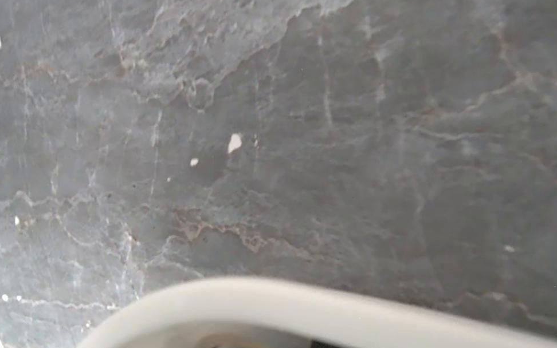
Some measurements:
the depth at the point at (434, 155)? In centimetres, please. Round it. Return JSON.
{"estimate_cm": 11}
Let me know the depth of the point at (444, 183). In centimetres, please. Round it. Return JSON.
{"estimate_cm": 11}
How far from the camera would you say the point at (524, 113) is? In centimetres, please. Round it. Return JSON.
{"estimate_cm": 10}
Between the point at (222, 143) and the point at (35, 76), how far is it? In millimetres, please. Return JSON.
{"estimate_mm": 97}
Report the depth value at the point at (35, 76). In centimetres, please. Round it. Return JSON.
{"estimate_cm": 16}
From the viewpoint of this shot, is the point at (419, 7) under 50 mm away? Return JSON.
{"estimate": false}
